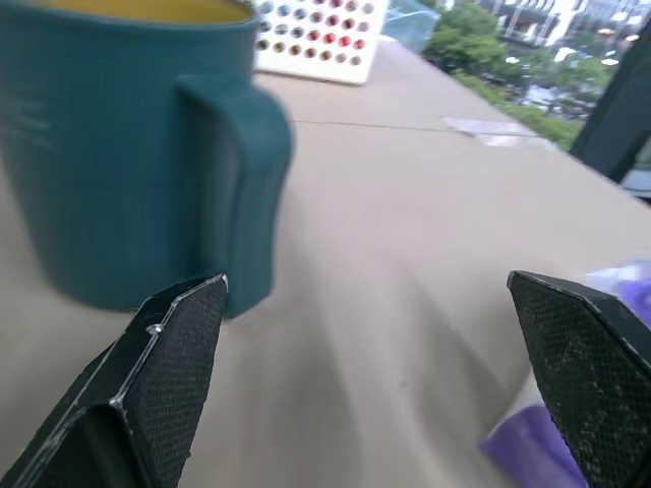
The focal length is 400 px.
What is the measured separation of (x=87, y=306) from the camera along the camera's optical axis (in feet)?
0.434

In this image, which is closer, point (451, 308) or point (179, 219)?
point (179, 219)

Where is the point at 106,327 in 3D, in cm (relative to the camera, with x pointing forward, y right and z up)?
(12.7, -6.8, -2.7)

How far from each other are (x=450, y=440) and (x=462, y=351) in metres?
0.037

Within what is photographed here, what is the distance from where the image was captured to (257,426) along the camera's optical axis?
0.111m

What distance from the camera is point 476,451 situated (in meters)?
0.117

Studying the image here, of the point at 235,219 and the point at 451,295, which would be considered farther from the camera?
the point at 451,295

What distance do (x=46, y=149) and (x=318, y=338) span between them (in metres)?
0.097

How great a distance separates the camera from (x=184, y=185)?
0.112m

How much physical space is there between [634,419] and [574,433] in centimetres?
1.6

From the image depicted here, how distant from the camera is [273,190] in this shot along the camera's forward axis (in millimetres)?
103

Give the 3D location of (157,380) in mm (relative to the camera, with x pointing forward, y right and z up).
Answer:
(63, -26, -22)

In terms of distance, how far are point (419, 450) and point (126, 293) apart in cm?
10.2

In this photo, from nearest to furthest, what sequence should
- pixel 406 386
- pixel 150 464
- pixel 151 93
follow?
1. pixel 150 464
2. pixel 151 93
3. pixel 406 386

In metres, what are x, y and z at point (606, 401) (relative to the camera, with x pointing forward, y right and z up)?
(0.066, 0.048, -0.026)

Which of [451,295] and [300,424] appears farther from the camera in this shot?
[451,295]

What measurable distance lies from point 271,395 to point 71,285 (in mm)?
75

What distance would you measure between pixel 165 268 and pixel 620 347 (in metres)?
0.117

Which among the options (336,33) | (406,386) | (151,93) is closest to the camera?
(151,93)

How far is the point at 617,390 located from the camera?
63 mm

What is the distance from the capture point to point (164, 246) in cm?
12.2

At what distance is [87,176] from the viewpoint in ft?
0.338

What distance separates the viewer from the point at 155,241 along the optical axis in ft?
0.394
